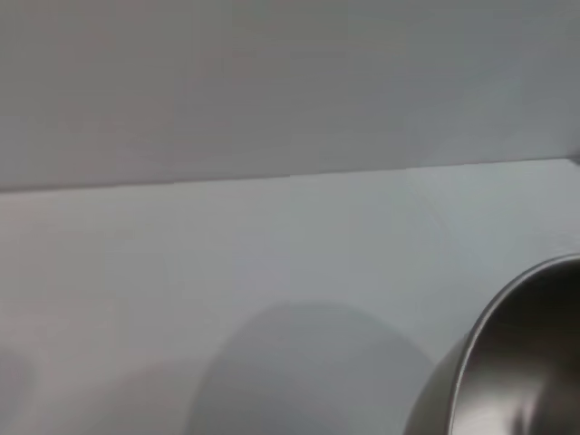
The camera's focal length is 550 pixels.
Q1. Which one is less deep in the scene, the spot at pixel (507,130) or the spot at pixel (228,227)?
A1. spot at pixel (228,227)

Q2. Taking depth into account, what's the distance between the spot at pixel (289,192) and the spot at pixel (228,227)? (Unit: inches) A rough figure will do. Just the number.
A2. 3

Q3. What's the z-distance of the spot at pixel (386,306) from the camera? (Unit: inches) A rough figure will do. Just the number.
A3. 16

